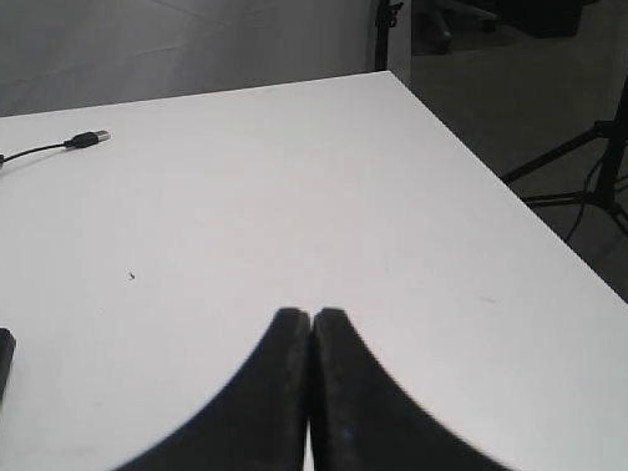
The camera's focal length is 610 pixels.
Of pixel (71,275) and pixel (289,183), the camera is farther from pixel (289,183).
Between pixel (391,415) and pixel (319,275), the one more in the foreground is pixel (391,415).
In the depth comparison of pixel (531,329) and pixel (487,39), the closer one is pixel (531,329).
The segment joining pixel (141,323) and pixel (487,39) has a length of 294.7 centimetres.
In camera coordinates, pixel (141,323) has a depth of 37.4 centimetres.
